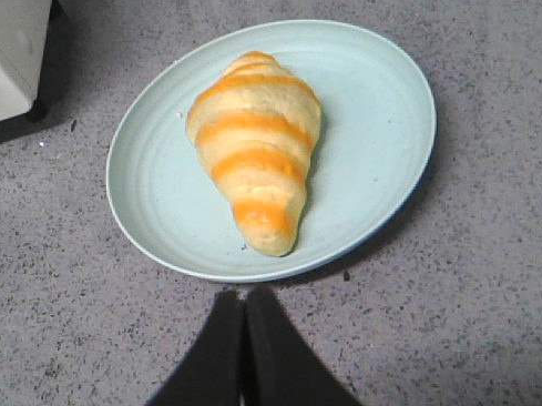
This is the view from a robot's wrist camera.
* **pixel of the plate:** column 377, row 94
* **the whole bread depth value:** 30 centimetres
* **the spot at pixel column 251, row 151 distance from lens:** 30 centimetres
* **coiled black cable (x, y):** no coiled black cable visible
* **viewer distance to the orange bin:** orange bin not visible
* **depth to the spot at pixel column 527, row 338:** 25 centimetres
